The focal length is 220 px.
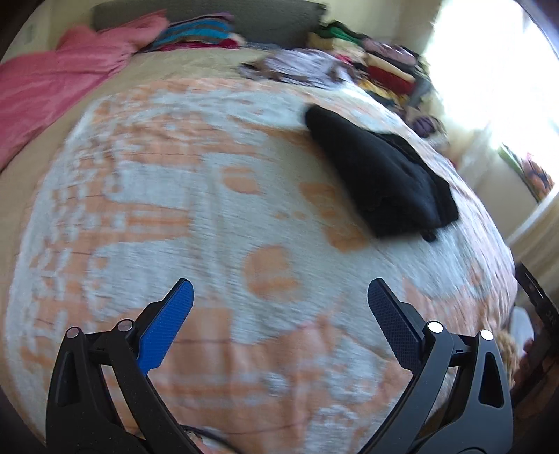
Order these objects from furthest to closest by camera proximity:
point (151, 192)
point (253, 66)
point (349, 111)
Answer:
point (253, 66), point (349, 111), point (151, 192)

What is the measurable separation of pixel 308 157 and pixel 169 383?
0.315 metres

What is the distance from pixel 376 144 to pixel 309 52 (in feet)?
2.677

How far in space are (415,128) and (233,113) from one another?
1492mm

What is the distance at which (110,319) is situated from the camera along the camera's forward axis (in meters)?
0.114

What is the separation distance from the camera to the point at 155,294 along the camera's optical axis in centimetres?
14.0

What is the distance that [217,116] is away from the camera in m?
0.341

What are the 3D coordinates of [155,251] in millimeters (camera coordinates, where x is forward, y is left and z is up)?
(164, 107, -25)

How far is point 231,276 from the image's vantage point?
16.7 centimetres

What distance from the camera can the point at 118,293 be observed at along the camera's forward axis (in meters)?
0.129

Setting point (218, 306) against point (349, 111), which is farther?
point (349, 111)

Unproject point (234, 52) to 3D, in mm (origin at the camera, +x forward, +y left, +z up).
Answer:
(1016, 281, 1069)

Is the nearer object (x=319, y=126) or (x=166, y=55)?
(x=319, y=126)

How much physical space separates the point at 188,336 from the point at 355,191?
0.757 feet

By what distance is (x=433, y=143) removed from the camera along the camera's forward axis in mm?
1204

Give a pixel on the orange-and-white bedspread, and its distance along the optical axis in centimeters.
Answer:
[209,209], 20.8 centimeters

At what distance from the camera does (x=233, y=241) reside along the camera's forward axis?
0.190m

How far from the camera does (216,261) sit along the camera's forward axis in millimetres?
173

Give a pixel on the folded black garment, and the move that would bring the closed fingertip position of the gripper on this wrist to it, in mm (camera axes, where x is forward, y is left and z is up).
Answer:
[380, 181], offset (86, -113, 80)

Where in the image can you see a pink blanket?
(52, 87)
